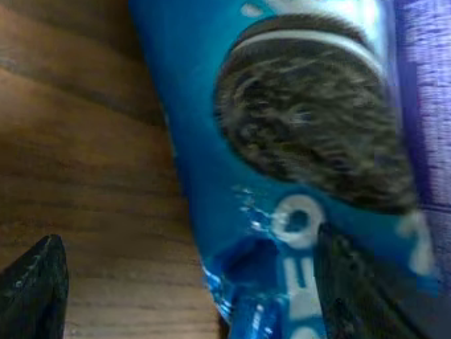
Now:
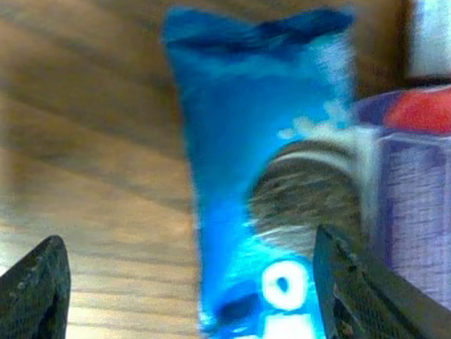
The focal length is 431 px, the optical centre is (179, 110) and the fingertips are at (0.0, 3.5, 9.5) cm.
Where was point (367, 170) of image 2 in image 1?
[378, 37]
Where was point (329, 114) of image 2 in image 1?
out of view
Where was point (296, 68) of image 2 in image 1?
out of view
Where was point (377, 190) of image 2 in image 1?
[395, 55]
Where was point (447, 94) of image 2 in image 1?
out of view
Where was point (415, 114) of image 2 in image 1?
out of view
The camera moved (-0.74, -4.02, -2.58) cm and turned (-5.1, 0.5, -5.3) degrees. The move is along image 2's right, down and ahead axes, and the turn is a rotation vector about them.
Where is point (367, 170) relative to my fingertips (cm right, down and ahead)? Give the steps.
Same point in image 1: (378, 37)
Lens distortion: small
Without the rotation = (378, 37) rotated by (5.1, -0.5, 5.3) degrees = (385, 16)
Parallax in y = 16 − 170 = -154 px
Pixels from centre = 16 − 110 = -94 px
Depth = (focal length × move down − pixels from centre × move ahead) ÷ parallax = (431 × (-4.02) − (-94) × (-2.58)) ÷ (-154) = (-1732.62 − 242.52) ÷ (-154) = -1975.14 ÷ (-154) = 12.8 cm
Right of the camera = (x − centre x) × depth ÷ focal length = (367 − 179) × 12.8 ÷ 431 = 5.6 cm
Down from the camera = (y − centre y) × depth ÷ focal length = (170 − 110) × 12.8 ÷ 431 = 1.8 cm
Offset = (right, down, depth) − fingertips = (5.6, 1.8, 12.8) − (0.0, 3.5, 9.5) = (5.6, -1.7, 3.3) cm
Would the fingertips close on that exact spot? no
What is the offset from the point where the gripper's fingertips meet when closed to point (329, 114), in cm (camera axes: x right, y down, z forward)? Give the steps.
Same point in image 1: out of view, so can't triangulate
Depth by eye ≈ 13.2 cm
Right of the camera = (x − centre x) × depth ÷ focal length = (329 − 179) × 13.2 ÷ 431 = 4.6 cm
Down from the camera = (y − centre y) × depth ÷ focal length = (114 − 110) × 13.2 ÷ 431 = 0.1 cm
Offset = (right, down, depth) − fingertips = (4.6, 0.1, 13.2) − (0.0, 3.5, 9.5) = (4.6, -3.4, 3.7) cm
Would the fingertips close on that exact spot? no
